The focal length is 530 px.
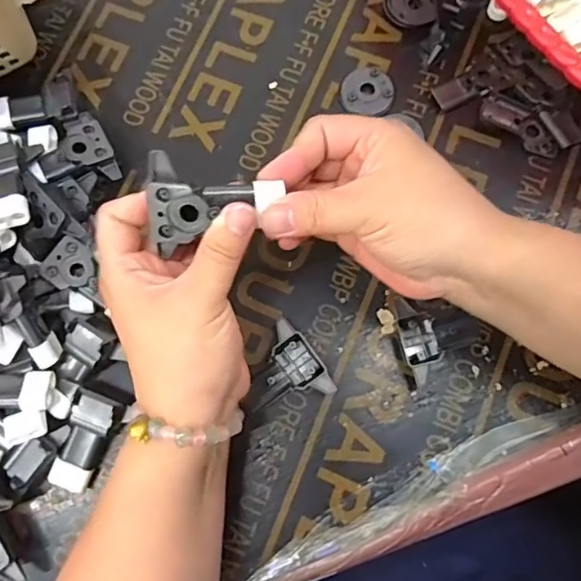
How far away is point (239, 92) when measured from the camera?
16.19 inches

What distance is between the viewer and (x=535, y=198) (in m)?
0.39

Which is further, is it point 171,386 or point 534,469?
point 534,469

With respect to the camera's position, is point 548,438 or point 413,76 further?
point 413,76

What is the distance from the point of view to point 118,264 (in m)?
0.28

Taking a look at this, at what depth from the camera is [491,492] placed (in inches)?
13.46

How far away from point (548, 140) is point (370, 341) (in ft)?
0.64

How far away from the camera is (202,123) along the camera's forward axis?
0.41 m

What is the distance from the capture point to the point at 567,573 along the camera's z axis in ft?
1.17

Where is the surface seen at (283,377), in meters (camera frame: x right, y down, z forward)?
(-0.005, 0.058, 0.356)

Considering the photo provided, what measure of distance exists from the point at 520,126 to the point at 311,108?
156 millimetres

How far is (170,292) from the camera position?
27.2 cm

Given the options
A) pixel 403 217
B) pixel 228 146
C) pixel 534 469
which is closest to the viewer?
pixel 403 217

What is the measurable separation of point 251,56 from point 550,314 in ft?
0.96

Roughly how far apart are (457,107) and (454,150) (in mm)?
34

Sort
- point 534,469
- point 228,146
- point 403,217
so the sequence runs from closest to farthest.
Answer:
1. point 403,217
2. point 534,469
3. point 228,146

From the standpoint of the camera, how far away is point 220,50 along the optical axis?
42.0 centimetres

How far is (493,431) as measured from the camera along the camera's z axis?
1.167 feet

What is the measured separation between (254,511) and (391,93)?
0.31 m

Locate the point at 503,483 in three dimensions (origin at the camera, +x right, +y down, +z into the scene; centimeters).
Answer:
(13.5, 12.3, 34.2)

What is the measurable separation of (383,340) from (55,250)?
0.757 feet

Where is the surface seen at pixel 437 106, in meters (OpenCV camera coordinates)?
(0.110, -0.138, 0.401)

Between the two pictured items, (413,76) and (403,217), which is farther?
(413,76)
